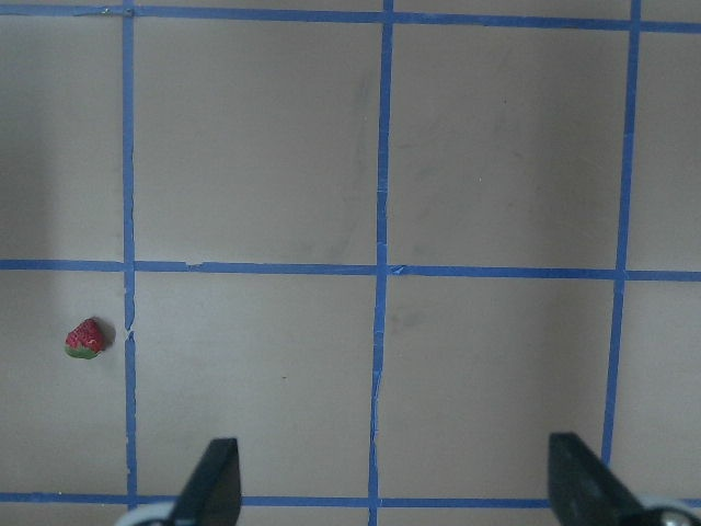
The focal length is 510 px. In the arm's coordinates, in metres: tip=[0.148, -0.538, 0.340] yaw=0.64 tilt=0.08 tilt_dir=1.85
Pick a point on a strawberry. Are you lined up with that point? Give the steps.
Strawberry: at (83, 340)
Going straight down, the gripper lands at: (358, 314)
Offset right in the picture ≈ -0.257 m
Offset up in the picture ≈ -0.013 m
Picture right, in the arm's axes = (cos(yaw), sin(yaw)) = (cos(0.64), sin(0.64)) = (0.802, 0.597)
Picture up, in the arm's axes = (-sin(yaw), cos(yaw)) = (-0.597, 0.802)
Move = offset right × picture right + offset up × picture up = -0.257 × (0.802, 0.597) + (-0.013) × (-0.597, 0.802) = (-0.198, -0.164) m
Target = tip + move = (0.148, -0.538) + (-0.198, -0.164) = (-0.050, -0.702) m
Distance to move = √((-0.198)² + (-0.164)²) = 0.257 m
Lined up (within 0.02 m)? 0.257 ≥ 0.02, so no
